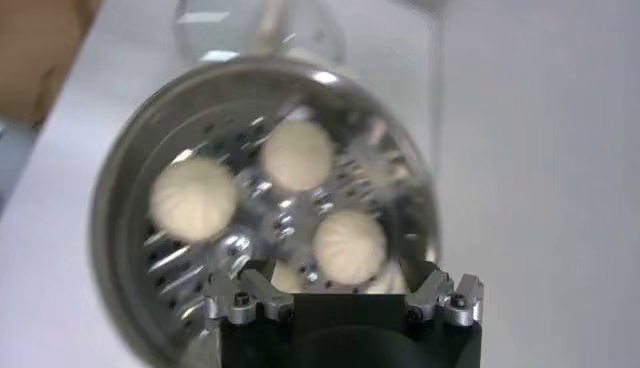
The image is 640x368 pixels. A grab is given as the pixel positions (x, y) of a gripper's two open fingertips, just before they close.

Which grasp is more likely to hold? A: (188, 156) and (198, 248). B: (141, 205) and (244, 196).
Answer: A

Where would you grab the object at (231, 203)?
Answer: [[165, 242], [224, 163]]

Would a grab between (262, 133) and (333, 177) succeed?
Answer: Yes

